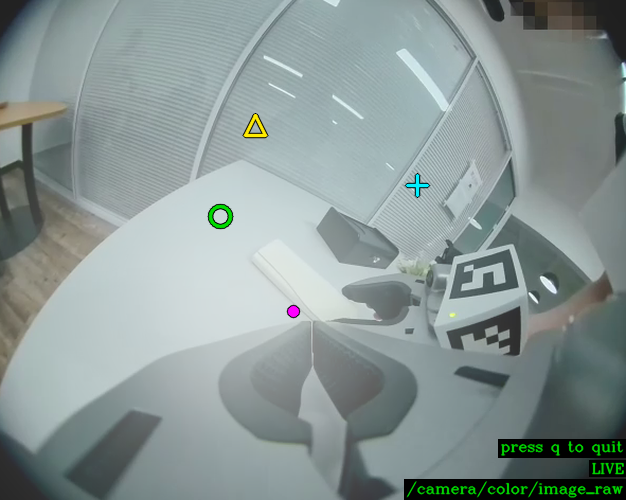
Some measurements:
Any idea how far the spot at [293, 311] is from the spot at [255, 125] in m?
0.863
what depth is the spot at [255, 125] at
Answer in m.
0.645
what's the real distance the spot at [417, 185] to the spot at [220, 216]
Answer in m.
1.283
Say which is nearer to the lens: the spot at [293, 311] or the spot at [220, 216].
spot at [293, 311]
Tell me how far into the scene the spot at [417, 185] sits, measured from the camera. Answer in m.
1.025
